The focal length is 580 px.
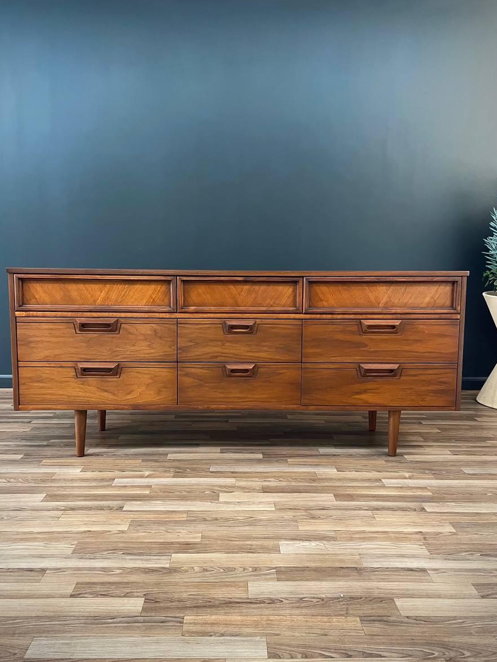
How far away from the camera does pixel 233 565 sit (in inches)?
52.1

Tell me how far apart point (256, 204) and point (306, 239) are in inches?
12.4

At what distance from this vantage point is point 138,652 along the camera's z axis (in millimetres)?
1026

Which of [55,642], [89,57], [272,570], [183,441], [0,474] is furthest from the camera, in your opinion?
[89,57]

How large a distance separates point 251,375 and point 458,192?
5.68ft

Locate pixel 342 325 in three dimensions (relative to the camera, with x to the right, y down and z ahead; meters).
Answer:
(0.33, -0.02, 2.01)

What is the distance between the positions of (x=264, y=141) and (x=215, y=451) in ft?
5.43

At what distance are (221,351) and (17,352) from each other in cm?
70

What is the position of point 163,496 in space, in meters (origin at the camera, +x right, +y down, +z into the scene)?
(-0.25, 0.49, 1.72)

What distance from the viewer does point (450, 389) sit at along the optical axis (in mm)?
2036

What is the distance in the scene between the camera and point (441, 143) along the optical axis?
300cm

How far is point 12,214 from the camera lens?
3008mm

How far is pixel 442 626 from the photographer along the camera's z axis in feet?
3.66

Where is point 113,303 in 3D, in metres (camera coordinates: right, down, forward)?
(-0.46, -0.09, 1.98)

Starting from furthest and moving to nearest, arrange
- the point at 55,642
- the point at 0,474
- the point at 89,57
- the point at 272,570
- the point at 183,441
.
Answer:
the point at 89,57, the point at 183,441, the point at 0,474, the point at 272,570, the point at 55,642

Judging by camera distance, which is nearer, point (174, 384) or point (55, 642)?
point (55, 642)

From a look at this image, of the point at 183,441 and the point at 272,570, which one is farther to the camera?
the point at 183,441

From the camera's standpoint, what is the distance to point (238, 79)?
9.60ft

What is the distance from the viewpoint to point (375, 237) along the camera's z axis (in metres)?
3.03

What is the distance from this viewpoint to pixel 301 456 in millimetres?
2096

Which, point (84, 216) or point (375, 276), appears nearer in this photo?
point (375, 276)

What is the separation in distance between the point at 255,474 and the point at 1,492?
787mm

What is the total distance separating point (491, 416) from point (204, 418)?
4.30ft
